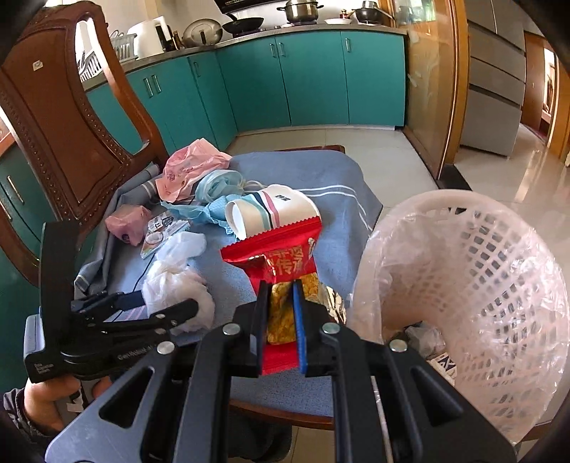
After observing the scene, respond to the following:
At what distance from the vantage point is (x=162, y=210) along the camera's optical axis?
35.8cm

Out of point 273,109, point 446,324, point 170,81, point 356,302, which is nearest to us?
point 356,302

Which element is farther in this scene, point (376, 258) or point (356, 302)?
point (376, 258)

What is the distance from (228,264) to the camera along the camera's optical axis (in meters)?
0.243

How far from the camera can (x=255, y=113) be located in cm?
144.3

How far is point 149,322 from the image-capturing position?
0.125 metres

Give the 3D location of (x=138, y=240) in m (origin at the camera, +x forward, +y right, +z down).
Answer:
(0.293, -0.226, 0.014)

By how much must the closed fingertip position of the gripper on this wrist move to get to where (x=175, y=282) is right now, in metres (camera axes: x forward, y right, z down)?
(0.044, -0.095, 0.009)

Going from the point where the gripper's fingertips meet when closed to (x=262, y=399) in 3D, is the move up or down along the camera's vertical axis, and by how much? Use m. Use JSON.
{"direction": "down", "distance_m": 0.096}

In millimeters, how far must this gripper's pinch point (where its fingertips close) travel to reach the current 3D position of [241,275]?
109

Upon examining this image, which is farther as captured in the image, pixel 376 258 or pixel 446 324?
pixel 446 324

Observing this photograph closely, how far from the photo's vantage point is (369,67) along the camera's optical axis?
1.043 metres

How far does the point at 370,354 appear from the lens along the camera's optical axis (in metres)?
0.069

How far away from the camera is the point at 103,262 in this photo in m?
0.249

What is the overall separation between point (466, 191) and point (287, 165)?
0.271 meters

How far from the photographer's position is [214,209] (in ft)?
0.893

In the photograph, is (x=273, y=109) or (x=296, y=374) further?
(x=273, y=109)

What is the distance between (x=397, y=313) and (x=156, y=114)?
1.084m

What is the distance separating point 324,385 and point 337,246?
138 mm

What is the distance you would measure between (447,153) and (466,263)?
889 millimetres

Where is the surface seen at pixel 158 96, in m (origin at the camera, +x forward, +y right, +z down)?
(0.725, -0.554, -0.605)

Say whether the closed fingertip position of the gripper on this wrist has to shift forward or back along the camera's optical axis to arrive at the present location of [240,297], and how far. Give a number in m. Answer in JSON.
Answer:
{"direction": "forward", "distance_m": 0.081}

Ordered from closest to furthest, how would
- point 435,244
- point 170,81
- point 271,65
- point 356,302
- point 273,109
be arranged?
point 356,302, point 435,244, point 170,81, point 271,65, point 273,109

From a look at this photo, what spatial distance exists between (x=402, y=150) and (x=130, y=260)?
56.81 inches

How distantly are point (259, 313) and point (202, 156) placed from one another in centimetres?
35.2

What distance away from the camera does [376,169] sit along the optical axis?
1060 millimetres

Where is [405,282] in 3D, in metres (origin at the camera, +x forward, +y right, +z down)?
(0.255, 0.166, 0.068)
